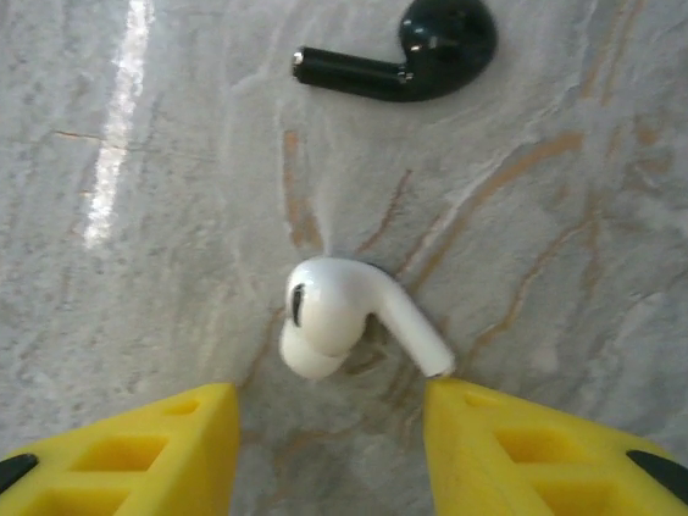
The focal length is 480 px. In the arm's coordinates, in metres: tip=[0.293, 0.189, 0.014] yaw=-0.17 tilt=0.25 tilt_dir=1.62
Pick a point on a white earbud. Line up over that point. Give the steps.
White earbud: at (332, 295)
Where the gripper would land: (330, 395)
Error right in the image ≈ 0.002 m
Error up in the image ≈ 0.026 m
Image right, in the arm's axes = (cos(yaw), sin(yaw)) = (cos(-0.17), sin(-0.17)) = (0.986, -0.169)
Image up, in the arm's axes = (-sin(yaw), cos(yaw)) = (0.169, 0.986)
Move = error right · image right + error up · image up = 0.002 · (0.986, -0.169) + 0.026 · (0.169, 0.986) = (0.006, 0.025) m
Goal = tip + move = (0.293, 0.189) + (0.006, 0.025) = (0.299, 0.214) m
Distance to move = √(0.006² + 0.025²) = 0.026 m
Lined up to begin with (within 0.02 m)? 0.026 ≥ 0.02, so no
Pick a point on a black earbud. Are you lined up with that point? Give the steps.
Black earbud: at (447, 28)
Where the gripper would land: (330, 395)
Error right in the image ≈ 0.020 m
Error up in the image ≈ 0.068 m
Image right, in the arm's axes = (cos(yaw), sin(yaw)) = (cos(-0.17), sin(-0.17)) = (0.986, -0.169)
Image up, in the arm's axes = (-sin(yaw), cos(yaw)) = (0.169, 0.986)
Move = error right · image right + error up · image up = 0.020 · (0.986, -0.169) + 0.068 · (0.169, 0.986) = (0.031, 0.064) m
Goal = tip + move = (0.293, 0.189) + (0.031, 0.064) = (0.324, 0.253) m
Distance to move = √(0.031² + 0.064²) = 0.071 m
Lined up (within 0.02 m)? 0.071 ≥ 0.02, so no
